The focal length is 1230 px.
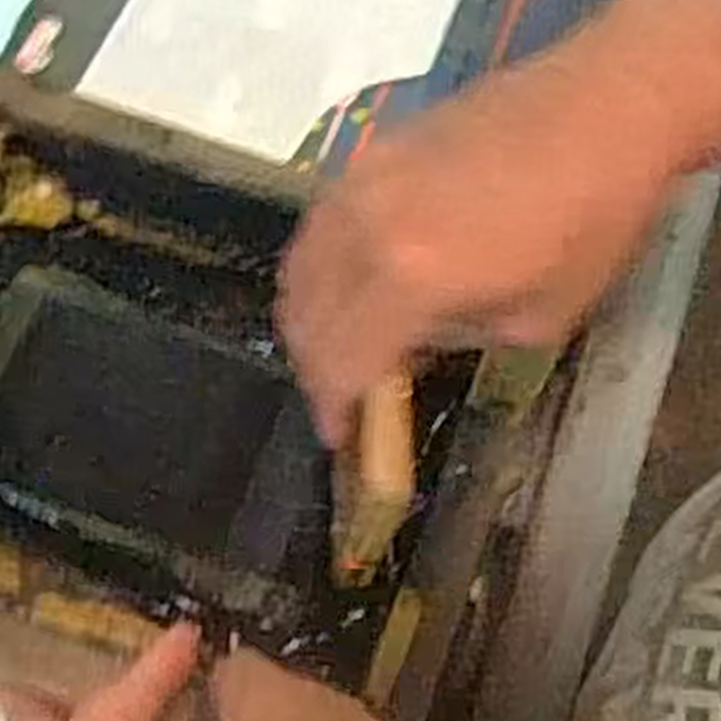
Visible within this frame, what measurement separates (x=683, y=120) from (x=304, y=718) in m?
0.226

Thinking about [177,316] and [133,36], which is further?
[133,36]

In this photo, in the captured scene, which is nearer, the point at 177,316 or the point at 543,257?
the point at 543,257

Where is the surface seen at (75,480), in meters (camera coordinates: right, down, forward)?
(-0.122, 0.052, 0.523)

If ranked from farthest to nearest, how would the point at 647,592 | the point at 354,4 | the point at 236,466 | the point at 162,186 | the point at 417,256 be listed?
the point at 354,4
the point at 162,186
the point at 236,466
the point at 647,592
the point at 417,256

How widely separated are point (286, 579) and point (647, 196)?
217 millimetres

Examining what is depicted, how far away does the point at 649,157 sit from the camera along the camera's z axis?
0.387m

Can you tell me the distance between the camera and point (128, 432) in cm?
53.7

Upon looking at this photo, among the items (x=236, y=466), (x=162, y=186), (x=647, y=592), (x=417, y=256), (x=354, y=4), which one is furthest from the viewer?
(x=354, y=4)

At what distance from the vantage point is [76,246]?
22.78 inches

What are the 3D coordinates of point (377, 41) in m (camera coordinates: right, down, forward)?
(0.009, -0.165, 0.654)

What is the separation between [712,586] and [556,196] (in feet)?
0.443

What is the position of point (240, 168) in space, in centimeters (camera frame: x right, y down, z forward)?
(-5.3, -8.3, 54.6)

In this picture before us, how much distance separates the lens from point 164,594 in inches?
19.67

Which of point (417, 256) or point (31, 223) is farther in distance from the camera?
point (31, 223)

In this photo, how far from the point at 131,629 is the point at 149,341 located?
0.446ft

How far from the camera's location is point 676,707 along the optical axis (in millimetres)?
383

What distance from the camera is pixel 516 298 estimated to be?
1.273 feet

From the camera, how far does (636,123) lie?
1.274 ft

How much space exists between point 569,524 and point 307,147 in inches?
9.02

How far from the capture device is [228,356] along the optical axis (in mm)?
555

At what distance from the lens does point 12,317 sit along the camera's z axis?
55.7cm

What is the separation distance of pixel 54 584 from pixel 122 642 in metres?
0.039
